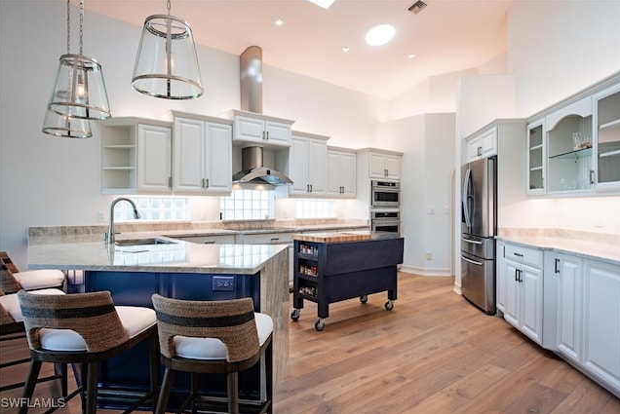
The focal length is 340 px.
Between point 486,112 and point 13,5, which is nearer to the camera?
point 13,5

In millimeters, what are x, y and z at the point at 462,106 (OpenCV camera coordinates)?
(2169, -1430, 4797)

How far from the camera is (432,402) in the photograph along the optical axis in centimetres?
215

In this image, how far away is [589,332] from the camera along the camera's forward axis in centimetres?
236

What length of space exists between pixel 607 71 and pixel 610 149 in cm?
101

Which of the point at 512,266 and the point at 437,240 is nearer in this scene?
the point at 512,266

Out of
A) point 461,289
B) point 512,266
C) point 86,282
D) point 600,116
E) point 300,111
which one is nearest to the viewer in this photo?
point 86,282

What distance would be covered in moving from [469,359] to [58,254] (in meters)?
3.08

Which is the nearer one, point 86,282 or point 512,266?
point 86,282

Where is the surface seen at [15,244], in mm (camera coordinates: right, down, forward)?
(-3097, 388, 3538)

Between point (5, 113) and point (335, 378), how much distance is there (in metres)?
4.17

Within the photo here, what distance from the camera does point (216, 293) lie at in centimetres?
192

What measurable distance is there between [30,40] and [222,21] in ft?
6.97

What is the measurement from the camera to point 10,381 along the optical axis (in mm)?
2353

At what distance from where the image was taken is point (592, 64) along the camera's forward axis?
3.22 meters

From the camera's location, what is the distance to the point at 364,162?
622 centimetres

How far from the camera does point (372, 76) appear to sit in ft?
20.9

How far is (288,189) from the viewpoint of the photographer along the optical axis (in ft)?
17.4

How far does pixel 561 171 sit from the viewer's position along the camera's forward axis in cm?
319

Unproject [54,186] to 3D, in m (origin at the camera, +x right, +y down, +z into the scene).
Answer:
(-2.86, -0.23, 3.77)

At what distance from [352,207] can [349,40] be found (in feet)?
9.45

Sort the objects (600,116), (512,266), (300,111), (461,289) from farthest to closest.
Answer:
(300,111)
(461,289)
(512,266)
(600,116)

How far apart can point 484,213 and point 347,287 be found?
183cm
